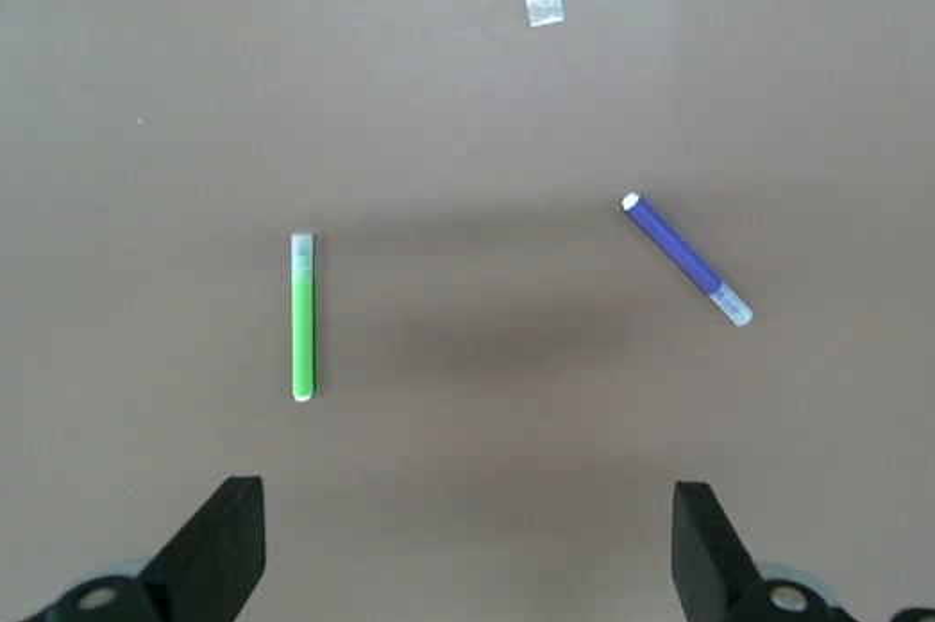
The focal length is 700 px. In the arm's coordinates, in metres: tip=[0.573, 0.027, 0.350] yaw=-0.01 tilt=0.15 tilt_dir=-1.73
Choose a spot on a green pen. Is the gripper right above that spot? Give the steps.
Green pen: at (303, 317)
Where the gripper would land: (511, 203)
Offset right in the image ≈ -0.160 m
Offset up in the image ≈ -0.083 m
Image right, in the arm's axes = (cos(yaw), sin(yaw)) = (cos(-0.01), sin(-0.01)) = (1.000, -0.010)
Image up, in the arm's axes = (-sin(yaw), cos(yaw)) = (0.010, 1.000)
Move = offset right × image right + offset up × image up = -0.160 × (1.000, -0.010) + (-0.083) × (0.010, 1.000) = (-0.161, -0.081) m
Goal = tip + move = (0.573, 0.027) + (-0.161, -0.081) = (0.412, -0.054) m
Length of the move = √((-0.161)² + (-0.081)²) = 0.180 m
Lined up (within 0.02 m)? 0.180 ≥ 0.02, so no
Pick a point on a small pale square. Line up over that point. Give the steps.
Small pale square: at (544, 4)
Where the gripper would land: (511, 203)
Offset right in the image ≈ 0.027 m
Offset up in the image ≈ 0.140 m
Image right, in the arm's axes = (cos(yaw), sin(yaw)) = (cos(-0.01), sin(-0.01)) = (1.000, -0.010)
Image up, in the arm's axes = (-sin(yaw), cos(yaw)) = (0.010, 1.000)
Move = offset right × image right + offset up × image up = 0.027 × (1.000, -0.010) + 0.140 × (0.010, 1.000) = (0.028, 0.140) m
Goal = tip + move = (0.573, 0.027) + (0.028, 0.140) = (0.601, 0.167) m
Length of the move = √(0.028² + 0.140²) = 0.143 m
Lined up before the move (within 0.02 m)? 0.143 ≥ 0.02, so no
